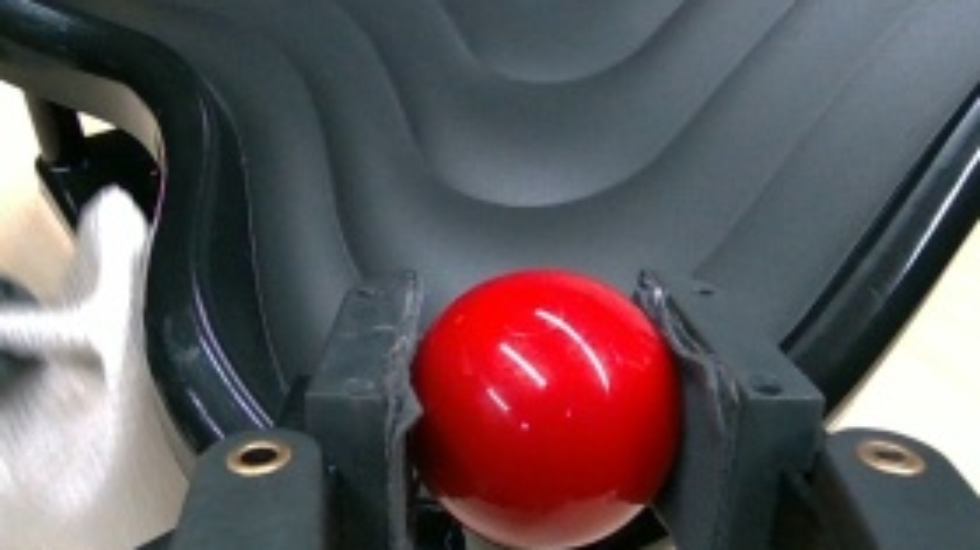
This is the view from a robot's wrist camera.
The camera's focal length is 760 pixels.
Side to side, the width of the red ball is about 27 millimetres.
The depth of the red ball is 78 millimetres.
